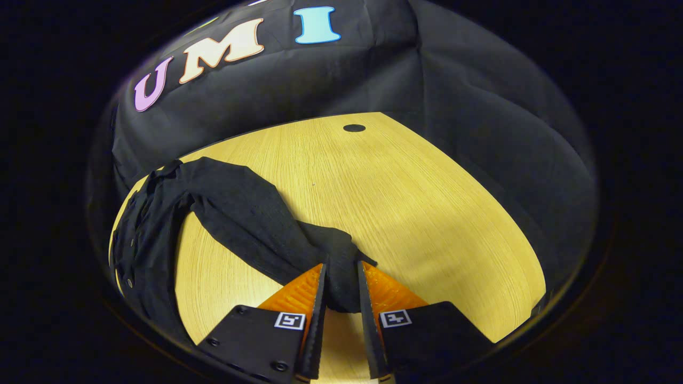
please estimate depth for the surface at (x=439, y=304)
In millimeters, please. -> 65 millimeters
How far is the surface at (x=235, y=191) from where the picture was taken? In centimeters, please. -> 22.5 centimeters
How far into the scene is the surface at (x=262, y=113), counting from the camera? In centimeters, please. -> 52.1 centimeters
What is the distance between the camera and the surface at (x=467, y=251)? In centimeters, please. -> 14.8 centimeters
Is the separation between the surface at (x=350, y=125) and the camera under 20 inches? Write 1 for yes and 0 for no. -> 1
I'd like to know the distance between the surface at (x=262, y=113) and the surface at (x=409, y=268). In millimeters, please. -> 691 millimeters
